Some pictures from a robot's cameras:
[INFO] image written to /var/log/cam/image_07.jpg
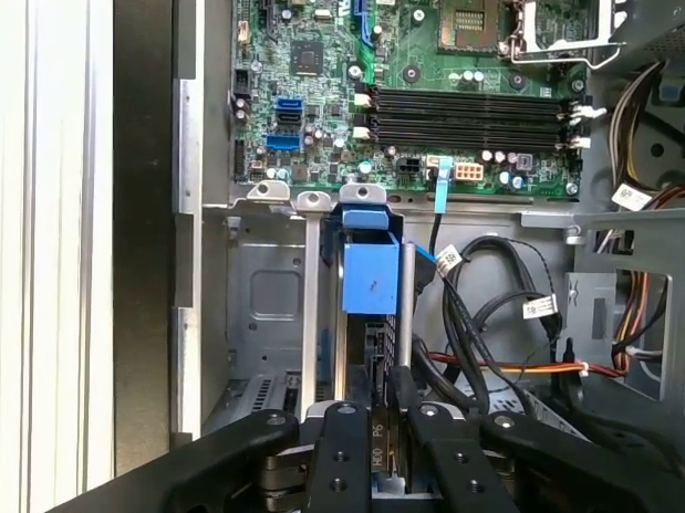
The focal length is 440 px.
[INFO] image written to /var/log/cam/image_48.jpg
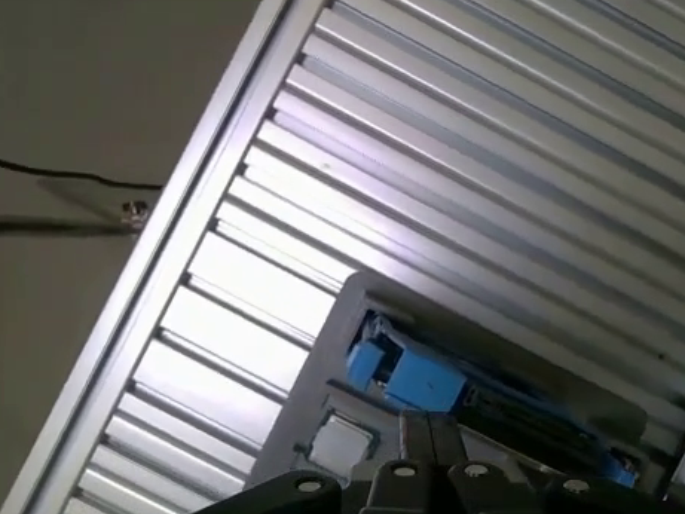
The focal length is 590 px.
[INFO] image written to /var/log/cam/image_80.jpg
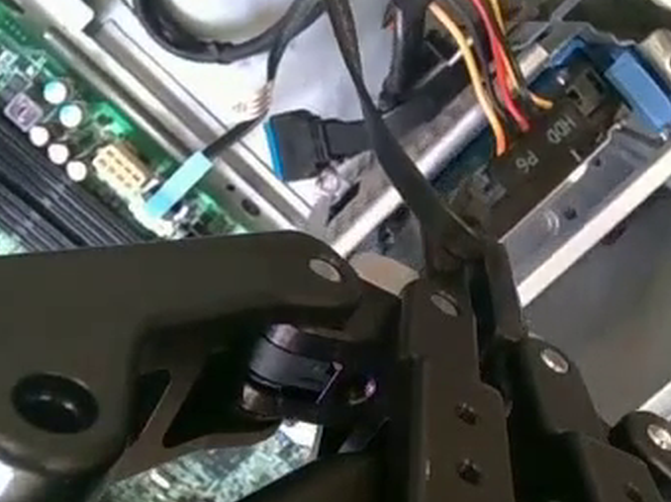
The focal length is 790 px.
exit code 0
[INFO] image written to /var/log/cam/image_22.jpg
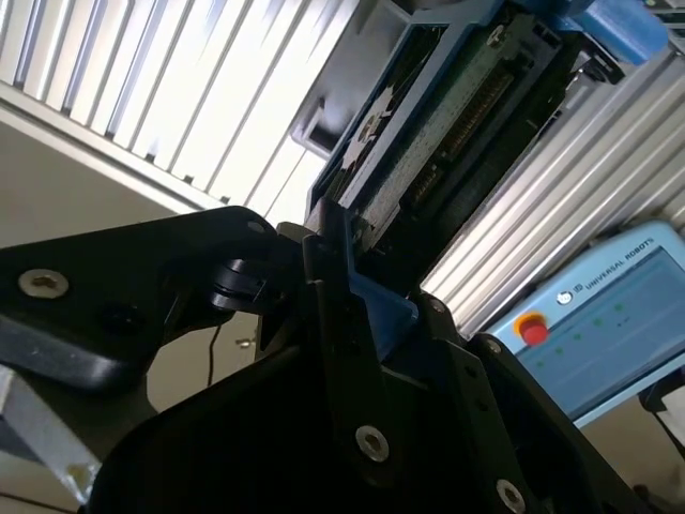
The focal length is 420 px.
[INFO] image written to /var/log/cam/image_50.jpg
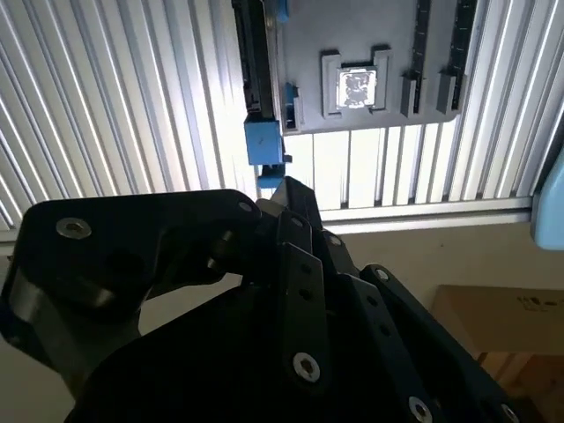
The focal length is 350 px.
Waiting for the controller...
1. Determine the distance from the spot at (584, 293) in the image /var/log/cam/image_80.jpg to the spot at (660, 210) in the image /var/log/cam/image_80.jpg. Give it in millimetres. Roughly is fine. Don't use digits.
Forty-four millimetres
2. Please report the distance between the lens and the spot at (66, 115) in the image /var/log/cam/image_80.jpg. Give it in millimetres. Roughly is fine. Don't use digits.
Three hundred nineteen millimetres
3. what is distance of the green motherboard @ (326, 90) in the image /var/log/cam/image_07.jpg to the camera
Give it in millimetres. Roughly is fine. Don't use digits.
Two hundred ninety-eight millimetres
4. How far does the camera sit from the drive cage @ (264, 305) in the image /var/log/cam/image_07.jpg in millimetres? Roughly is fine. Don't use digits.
Three hundred seventeen millimetres
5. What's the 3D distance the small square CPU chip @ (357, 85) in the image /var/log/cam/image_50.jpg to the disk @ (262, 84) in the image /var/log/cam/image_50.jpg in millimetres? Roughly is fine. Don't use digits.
One hundred sixty millimetres
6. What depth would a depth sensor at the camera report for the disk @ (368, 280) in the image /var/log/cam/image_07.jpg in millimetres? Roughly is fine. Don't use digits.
One hundred sixty-three millimetres
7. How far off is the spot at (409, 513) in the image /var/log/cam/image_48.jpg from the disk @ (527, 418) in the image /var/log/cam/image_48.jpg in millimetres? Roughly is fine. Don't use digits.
One hundred forty-one millimetres
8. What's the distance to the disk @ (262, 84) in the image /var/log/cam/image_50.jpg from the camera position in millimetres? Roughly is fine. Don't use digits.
One hundred ninety millimetres
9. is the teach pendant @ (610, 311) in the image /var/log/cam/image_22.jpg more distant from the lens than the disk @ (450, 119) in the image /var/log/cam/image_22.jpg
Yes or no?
Yes
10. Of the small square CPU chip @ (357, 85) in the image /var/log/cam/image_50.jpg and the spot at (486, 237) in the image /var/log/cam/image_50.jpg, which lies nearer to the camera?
The small square CPU chip @ (357, 85) in the image /var/log/cam/image_50.jpg
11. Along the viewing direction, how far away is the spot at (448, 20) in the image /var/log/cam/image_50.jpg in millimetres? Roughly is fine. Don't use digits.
Three hundred millimetres
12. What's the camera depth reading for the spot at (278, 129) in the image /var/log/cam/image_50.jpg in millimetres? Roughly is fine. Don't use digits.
One hundred ninety-nine millimetres
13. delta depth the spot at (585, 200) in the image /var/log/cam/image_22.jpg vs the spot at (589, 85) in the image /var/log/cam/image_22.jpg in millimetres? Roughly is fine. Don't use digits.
Sixty-one millimetres
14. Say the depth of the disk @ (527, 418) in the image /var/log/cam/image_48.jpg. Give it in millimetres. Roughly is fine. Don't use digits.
Two hundred twenty-two millimetres
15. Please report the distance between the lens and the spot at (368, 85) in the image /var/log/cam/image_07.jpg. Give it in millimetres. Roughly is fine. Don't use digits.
Two hundred eighty-four millimetres
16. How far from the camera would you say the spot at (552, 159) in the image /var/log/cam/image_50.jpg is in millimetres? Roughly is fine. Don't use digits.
Three hundred eighty-one millimetres
